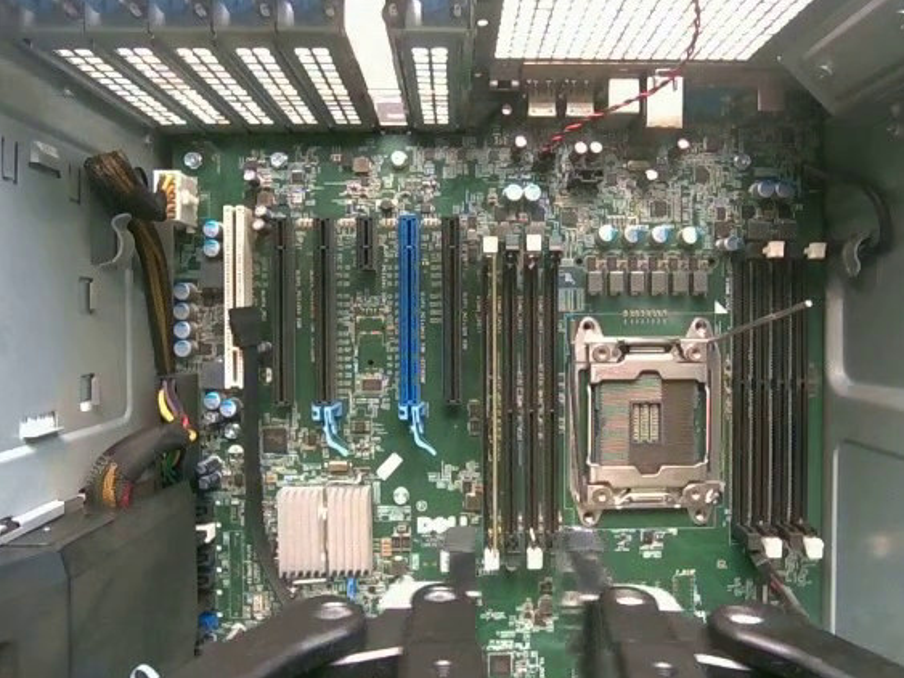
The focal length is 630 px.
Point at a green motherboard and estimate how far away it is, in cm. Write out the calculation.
Position in the image: (627, 232)
Edge pixels: (260, 431), (818, 380)
Apparent size = √((818 − 260)² + (431 − 380)²) = 560 px
True size ≈ 28.1 cm
Distance from the camera = focal length × true size ÷ apparent size = 630 × 28.1 ÷ 560 = 31.6 cm
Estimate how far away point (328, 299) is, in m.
0.304
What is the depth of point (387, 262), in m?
0.313
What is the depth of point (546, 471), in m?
0.313
